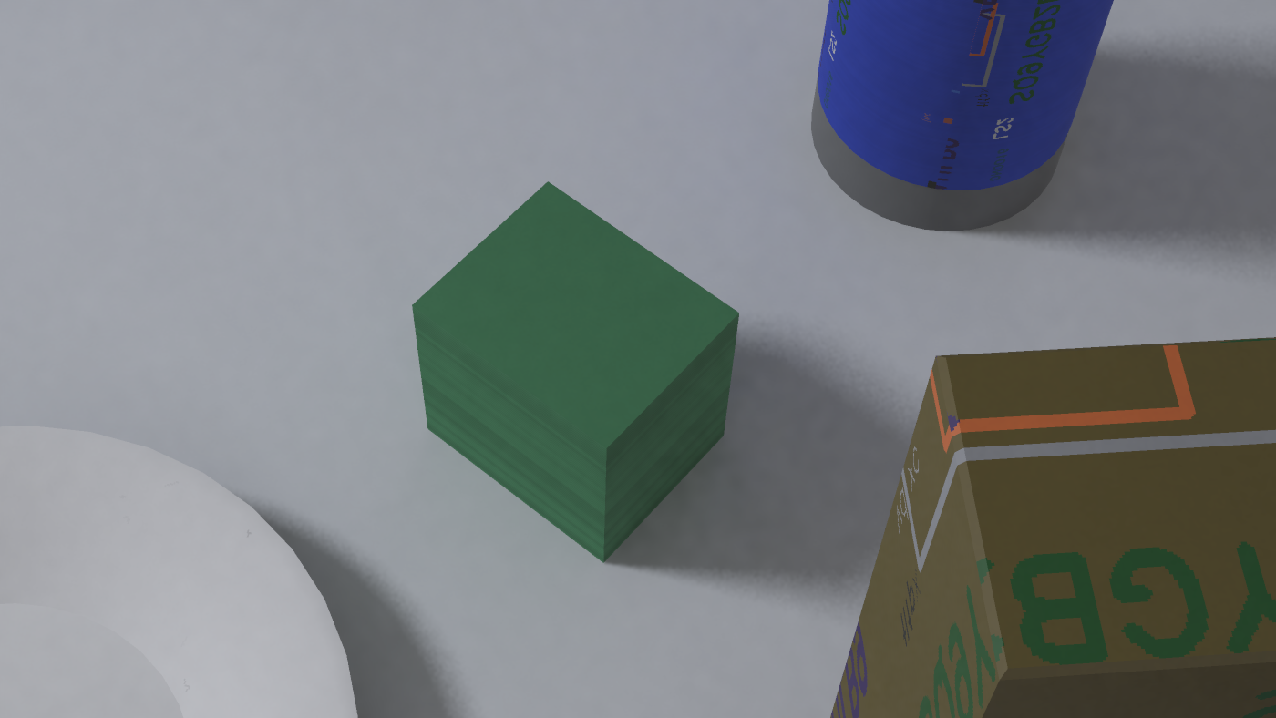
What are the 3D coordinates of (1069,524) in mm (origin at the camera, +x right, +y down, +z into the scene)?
(42, 16, 189)

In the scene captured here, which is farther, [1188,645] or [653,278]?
[653,278]

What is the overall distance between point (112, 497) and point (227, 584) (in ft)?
0.098

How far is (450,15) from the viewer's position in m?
0.461

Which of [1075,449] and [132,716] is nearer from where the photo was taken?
[1075,449]

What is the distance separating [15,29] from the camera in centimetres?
45.5

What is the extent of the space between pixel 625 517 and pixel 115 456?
10.0cm

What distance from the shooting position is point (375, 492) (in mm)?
391

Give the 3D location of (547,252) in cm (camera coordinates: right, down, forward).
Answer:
(-1.7, -2.0, 36.8)

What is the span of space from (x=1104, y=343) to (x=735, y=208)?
86mm

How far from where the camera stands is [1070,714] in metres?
0.190

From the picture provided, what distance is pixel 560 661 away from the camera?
1.221ft

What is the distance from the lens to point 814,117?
44.0 cm

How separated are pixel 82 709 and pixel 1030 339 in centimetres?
20.9

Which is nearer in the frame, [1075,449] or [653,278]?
[1075,449]

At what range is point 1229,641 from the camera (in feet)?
0.599

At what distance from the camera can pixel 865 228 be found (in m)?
0.430

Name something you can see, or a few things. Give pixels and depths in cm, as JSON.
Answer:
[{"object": "block", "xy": [575, 368], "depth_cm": 35.4}]
